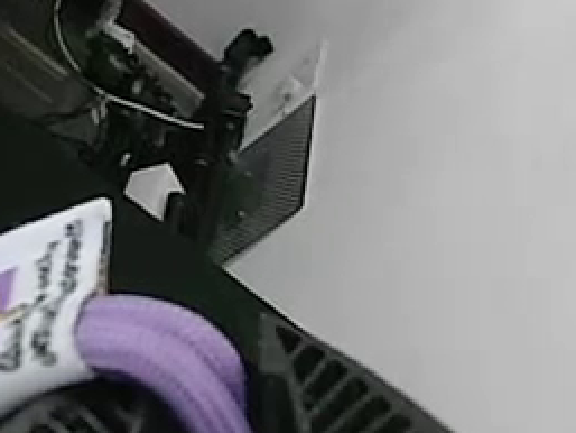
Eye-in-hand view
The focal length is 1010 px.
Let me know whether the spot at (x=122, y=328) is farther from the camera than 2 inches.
Yes.
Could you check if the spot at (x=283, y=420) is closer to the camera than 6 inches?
Yes.
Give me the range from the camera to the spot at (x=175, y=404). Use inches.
Around 4.3 inches.
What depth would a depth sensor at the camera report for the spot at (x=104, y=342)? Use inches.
Around 4.3 inches.
